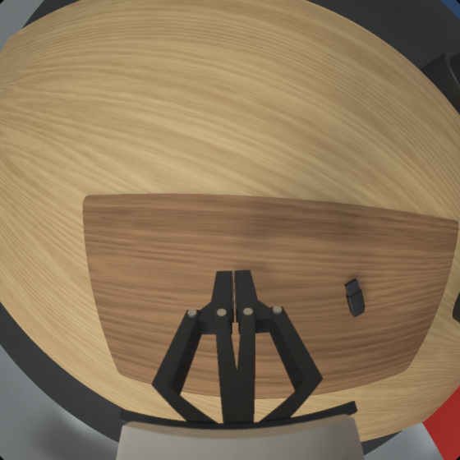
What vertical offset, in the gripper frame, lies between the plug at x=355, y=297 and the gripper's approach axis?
Down: 30 mm
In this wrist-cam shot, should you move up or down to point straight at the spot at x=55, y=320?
Down
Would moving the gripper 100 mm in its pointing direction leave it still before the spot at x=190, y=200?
No
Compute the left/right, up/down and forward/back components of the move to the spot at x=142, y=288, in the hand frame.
Left: 82 mm; down: 35 mm; forward: 21 mm
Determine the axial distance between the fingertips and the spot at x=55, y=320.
Approx. 9 mm
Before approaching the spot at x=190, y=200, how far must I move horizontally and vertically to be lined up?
Left: 32 mm; up: 40 mm
